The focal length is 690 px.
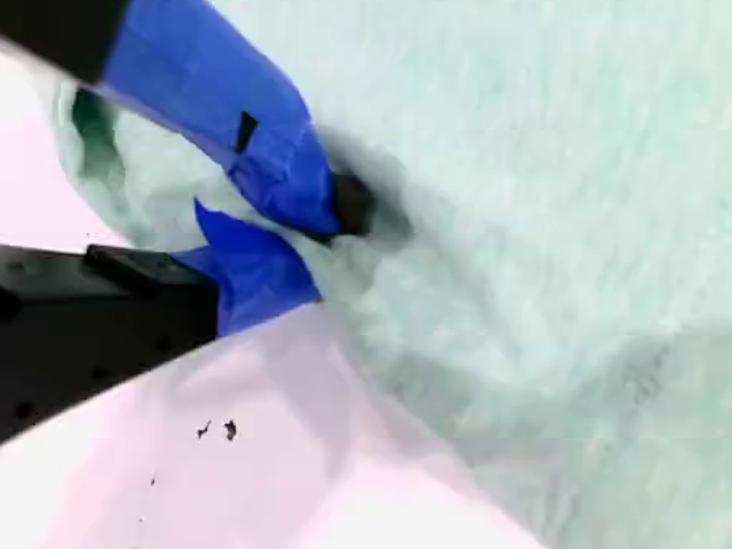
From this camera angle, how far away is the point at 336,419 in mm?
142

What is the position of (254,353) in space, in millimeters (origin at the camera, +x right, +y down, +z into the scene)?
(-24, 19, 155)

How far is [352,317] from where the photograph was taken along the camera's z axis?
0.13m

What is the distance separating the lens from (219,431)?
15.8 centimetres

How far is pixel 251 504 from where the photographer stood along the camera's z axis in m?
0.15

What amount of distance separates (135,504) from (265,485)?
3.9 centimetres

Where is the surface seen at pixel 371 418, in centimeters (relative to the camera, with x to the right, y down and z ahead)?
(0.1, 3.1, 13.7)

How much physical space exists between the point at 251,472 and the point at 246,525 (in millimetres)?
12

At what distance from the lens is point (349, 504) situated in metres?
0.14

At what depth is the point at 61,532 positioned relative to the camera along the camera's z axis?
0.18 metres

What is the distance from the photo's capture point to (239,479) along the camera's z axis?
154 millimetres

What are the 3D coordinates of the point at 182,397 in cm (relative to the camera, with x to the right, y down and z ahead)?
(-4.2, 3.1, 16.5)

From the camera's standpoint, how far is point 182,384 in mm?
166

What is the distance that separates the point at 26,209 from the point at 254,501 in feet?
0.37

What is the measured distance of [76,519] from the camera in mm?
180

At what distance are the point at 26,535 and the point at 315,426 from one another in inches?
3.79
